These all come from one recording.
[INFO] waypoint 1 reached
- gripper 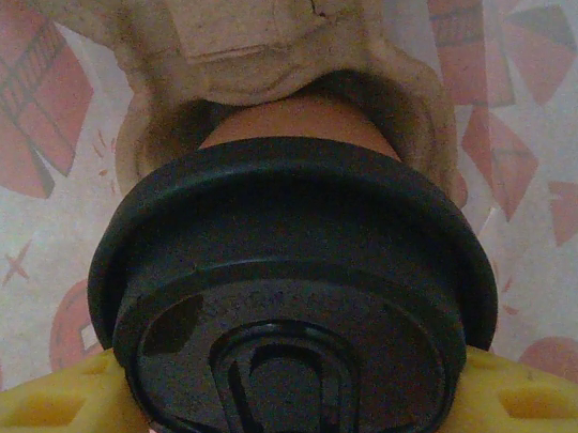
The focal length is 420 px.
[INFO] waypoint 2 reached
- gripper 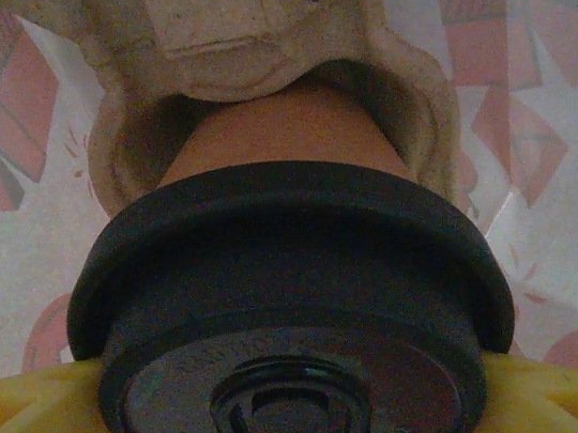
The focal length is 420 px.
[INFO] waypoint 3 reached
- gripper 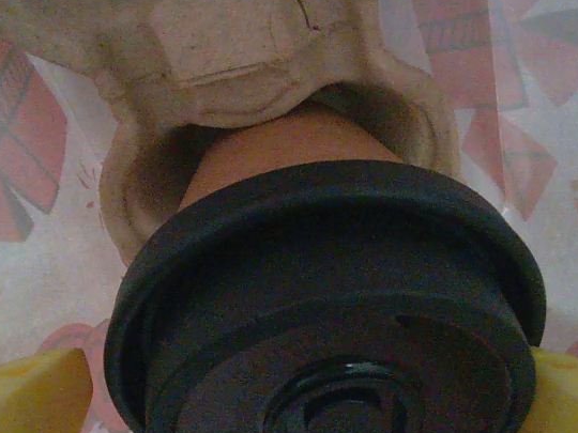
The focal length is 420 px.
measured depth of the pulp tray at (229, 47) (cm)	11
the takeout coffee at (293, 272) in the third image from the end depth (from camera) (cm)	6
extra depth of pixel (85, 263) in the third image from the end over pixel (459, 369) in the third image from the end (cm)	12
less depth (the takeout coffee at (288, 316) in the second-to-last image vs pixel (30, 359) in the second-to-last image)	takeout coffee at (288, 316) in the second-to-last image
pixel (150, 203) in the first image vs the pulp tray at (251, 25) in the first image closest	pixel (150, 203) in the first image
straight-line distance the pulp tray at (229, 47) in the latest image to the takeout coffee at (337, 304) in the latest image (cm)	7
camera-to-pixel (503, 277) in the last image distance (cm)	9
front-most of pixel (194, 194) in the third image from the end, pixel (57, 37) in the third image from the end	pixel (194, 194) in the third image from the end
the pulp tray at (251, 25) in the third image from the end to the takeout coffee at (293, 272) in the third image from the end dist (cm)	6
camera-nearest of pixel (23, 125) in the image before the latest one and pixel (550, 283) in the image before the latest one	pixel (23, 125) in the image before the latest one
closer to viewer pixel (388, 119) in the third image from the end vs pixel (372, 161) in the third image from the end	pixel (372, 161) in the third image from the end
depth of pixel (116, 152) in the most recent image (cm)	12
